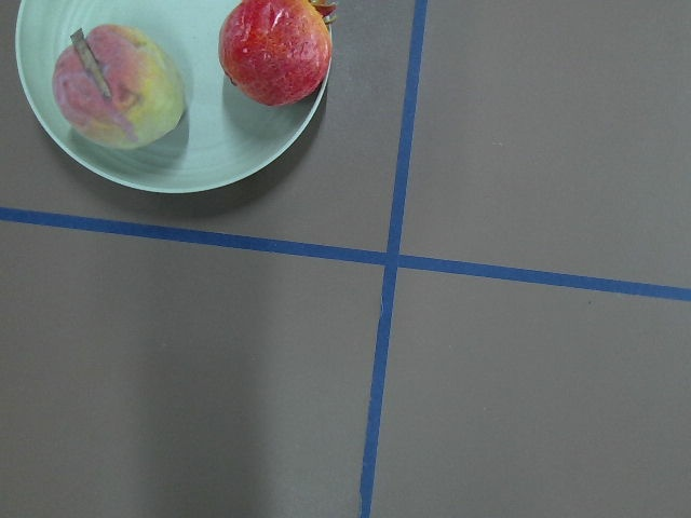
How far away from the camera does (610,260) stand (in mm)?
419

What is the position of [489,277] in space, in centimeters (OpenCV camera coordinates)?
(11.8, 1.7, 40.9)

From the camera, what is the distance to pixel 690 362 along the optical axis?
0.422m

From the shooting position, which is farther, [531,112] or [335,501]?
[531,112]

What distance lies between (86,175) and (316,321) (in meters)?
0.211

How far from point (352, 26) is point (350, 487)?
1.217 feet

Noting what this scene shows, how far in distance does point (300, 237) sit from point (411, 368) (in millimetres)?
138

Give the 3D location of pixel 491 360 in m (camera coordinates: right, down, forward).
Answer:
(0.119, 0.085, 0.407)

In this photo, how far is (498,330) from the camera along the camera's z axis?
0.408 meters

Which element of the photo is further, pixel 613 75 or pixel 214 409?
pixel 613 75

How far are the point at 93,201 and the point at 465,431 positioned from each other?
345mm

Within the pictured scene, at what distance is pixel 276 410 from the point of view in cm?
39.0

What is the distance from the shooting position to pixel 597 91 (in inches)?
16.68

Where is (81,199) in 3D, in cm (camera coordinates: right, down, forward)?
(-20.4, -4.5, 38.3)

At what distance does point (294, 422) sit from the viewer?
391 mm

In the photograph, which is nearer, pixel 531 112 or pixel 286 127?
pixel 286 127

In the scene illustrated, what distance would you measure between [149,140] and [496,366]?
0.317m

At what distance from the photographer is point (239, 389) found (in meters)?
0.388

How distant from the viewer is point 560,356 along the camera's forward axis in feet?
1.351

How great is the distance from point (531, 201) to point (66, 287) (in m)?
0.376

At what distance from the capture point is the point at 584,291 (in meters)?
0.416
